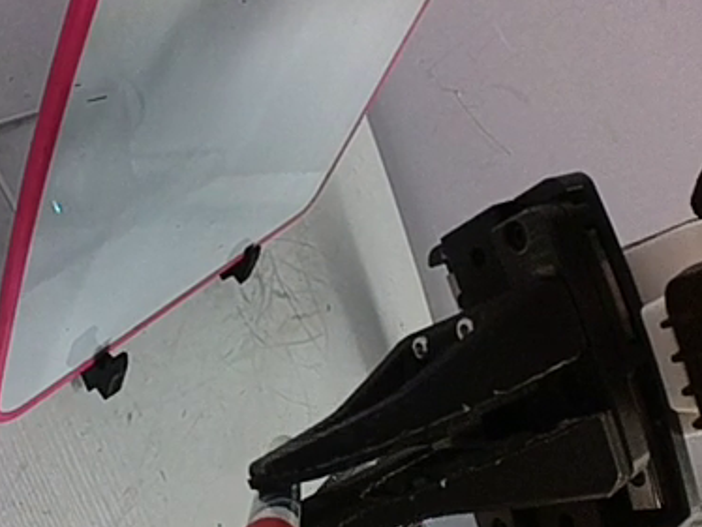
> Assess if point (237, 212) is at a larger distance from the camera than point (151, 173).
yes
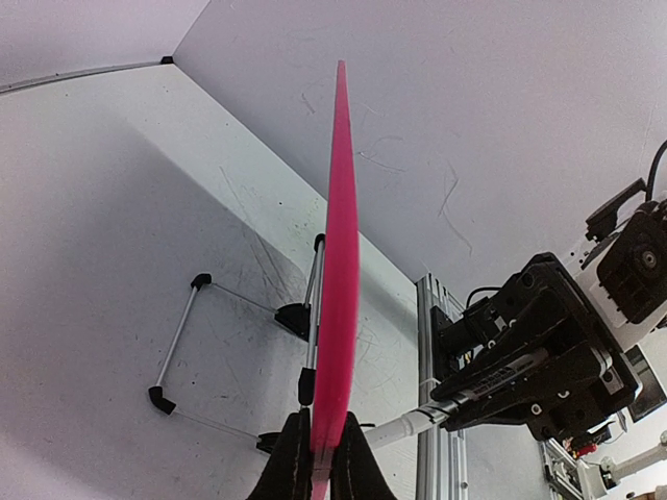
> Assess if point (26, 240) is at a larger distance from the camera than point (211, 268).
no
